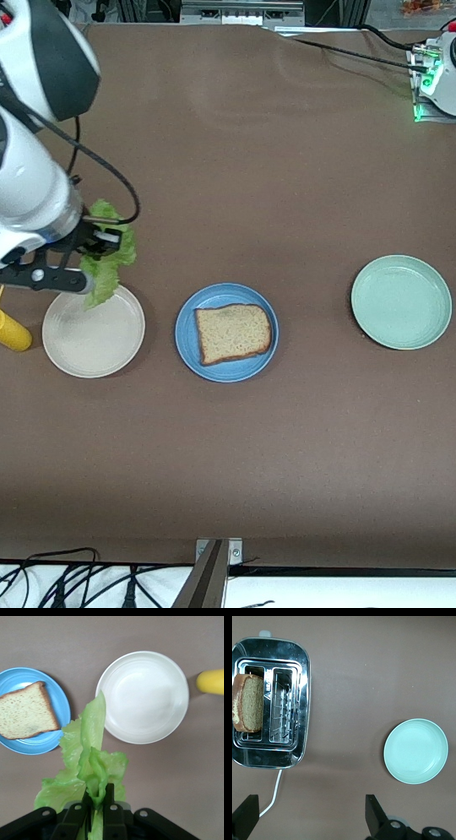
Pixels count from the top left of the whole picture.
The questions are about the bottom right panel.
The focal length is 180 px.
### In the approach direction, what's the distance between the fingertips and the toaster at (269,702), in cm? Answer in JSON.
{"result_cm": 18.3}

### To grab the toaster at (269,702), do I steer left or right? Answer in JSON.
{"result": "left"}

